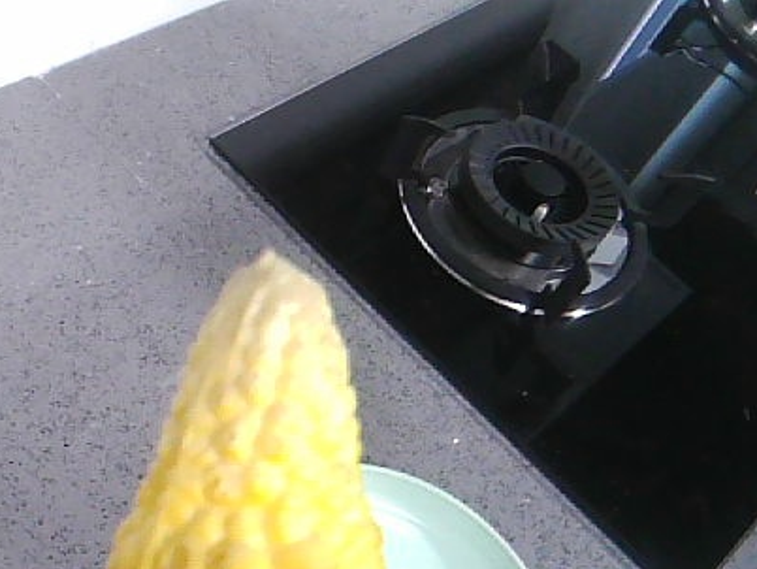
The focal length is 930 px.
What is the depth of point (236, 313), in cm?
11.6
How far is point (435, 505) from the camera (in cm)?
48.0
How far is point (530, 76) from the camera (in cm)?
72.0
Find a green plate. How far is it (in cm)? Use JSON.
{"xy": [437, 539], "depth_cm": 48.1}
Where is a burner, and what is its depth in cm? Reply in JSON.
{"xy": [513, 204], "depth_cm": 60.1}
